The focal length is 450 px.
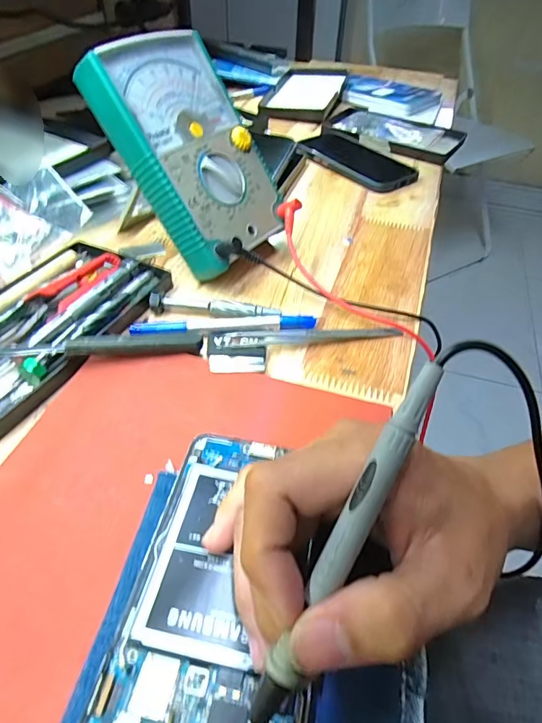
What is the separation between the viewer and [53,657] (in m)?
0.179

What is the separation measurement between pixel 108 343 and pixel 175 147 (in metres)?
0.159

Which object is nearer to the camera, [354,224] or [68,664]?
[68,664]

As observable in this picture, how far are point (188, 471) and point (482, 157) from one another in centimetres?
153.7

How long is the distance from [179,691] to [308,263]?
0.316 m

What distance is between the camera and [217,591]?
187mm

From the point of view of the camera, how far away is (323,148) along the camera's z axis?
57.0 centimetres

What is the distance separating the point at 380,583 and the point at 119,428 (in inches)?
6.81

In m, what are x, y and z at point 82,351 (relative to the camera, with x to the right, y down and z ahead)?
(-0.117, -0.007, 0.283)

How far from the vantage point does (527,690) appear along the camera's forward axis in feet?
0.944

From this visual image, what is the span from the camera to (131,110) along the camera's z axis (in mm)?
315

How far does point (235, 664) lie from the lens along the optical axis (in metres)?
0.171

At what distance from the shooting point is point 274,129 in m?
0.682

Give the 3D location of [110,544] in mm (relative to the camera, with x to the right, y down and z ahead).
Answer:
(-75, 85, 211)

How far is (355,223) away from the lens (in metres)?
0.455

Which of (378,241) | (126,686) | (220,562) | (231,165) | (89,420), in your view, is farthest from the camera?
(378,241)

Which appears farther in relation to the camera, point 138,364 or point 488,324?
point 488,324

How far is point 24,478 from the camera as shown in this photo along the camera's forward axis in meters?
0.236

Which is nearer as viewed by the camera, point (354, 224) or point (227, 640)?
point (227, 640)

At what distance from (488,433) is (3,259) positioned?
1219 millimetres

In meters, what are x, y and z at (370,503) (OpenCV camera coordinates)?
(0.030, 0.043, 0.139)

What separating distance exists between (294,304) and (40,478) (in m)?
0.213

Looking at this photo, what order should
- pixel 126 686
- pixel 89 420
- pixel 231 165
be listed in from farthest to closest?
pixel 231 165 → pixel 89 420 → pixel 126 686
